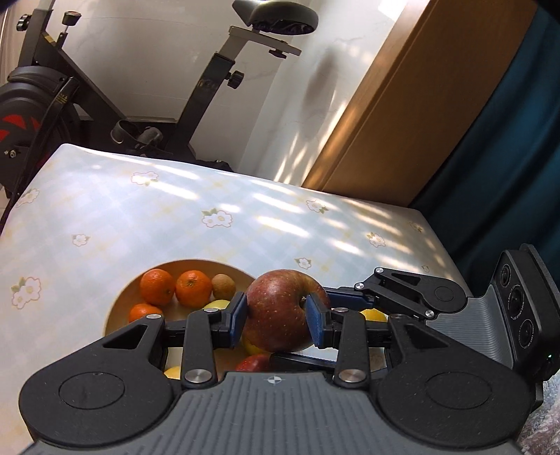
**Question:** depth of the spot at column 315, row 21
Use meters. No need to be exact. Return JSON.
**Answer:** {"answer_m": 0.46}

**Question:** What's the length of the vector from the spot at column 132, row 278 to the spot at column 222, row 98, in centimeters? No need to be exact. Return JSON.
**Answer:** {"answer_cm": 89}

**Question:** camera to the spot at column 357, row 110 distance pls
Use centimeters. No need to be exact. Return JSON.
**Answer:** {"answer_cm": 45}

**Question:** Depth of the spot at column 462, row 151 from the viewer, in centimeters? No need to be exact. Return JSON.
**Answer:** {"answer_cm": 54}

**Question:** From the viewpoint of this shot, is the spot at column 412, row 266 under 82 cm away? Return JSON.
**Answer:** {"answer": true}

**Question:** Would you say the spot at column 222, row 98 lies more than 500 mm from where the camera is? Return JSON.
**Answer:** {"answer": true}

